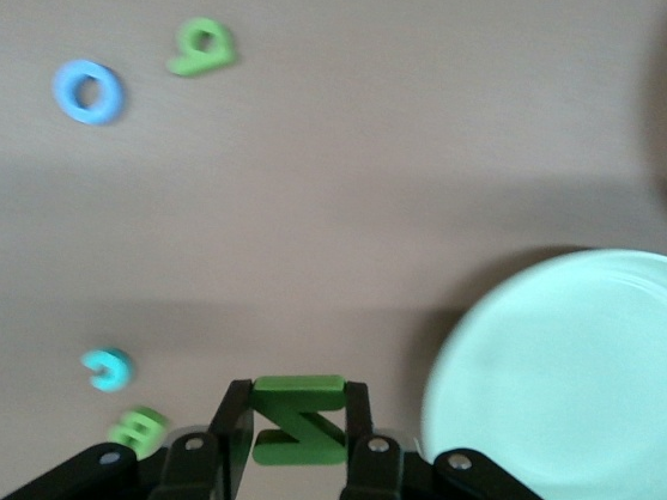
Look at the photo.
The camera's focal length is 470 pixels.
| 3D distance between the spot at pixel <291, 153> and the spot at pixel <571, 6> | 16 centimeters |
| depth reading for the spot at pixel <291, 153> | 25 centimeters |
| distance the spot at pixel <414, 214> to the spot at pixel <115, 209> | 17 centimeters |
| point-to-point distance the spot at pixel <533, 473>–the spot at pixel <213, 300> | 22 centimeters |
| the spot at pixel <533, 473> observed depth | 29 centimeters |
